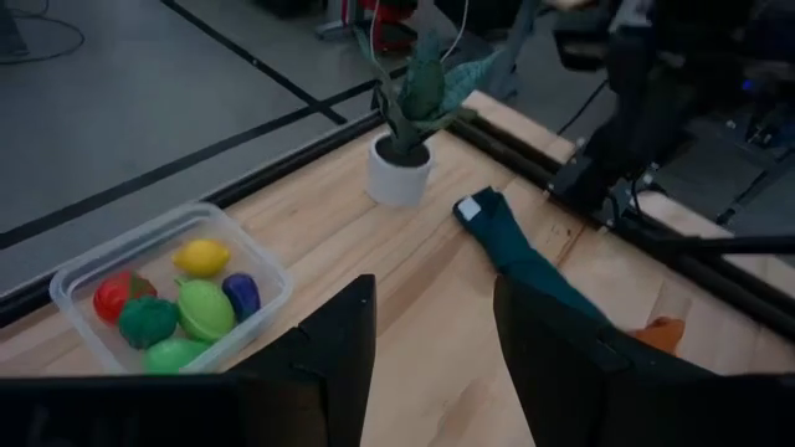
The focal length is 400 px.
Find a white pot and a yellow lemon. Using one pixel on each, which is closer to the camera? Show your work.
White pot: pixel (395, 181), depth ≈ 57.9 cm
Yellow lemon: pixel (200, 258), depth ≈ 45.3 cm
Comparison: 45.3 < 57.9
Closer: yellow lemon
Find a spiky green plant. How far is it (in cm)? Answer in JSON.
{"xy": [417, 107], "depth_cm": 51.3}
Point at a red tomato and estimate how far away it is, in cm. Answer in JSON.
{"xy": [126, 286], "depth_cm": 39.9}
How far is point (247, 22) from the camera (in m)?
2.883
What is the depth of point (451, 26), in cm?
305.0
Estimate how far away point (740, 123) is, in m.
2.290
